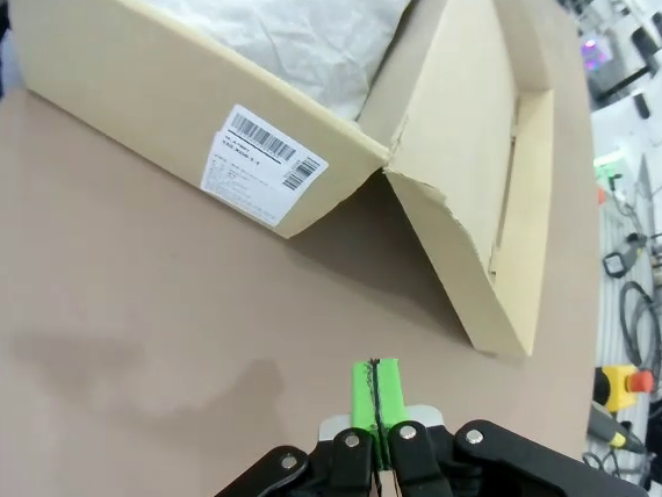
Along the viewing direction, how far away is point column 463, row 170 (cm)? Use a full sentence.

From the viewpoint of this photo, point column 463, row 170 is 26.6 centimetres away.

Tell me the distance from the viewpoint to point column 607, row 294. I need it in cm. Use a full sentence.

Point column 607, row 294 appears at a camera distance of 67.0 centimetres.

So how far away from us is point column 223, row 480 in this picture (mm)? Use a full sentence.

Point column 223, row 480 lies at roughly 213 millimetres from the camera.

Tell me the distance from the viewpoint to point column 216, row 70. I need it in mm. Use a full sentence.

The z-distance from the camera to point column 216, row 70 is 154 millimetres.

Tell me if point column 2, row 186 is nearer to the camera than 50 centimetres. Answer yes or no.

yes

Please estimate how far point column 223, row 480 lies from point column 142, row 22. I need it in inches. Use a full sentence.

distance from point column 223, row 480 to point column 142, row 22 is roughly 9.3 inches

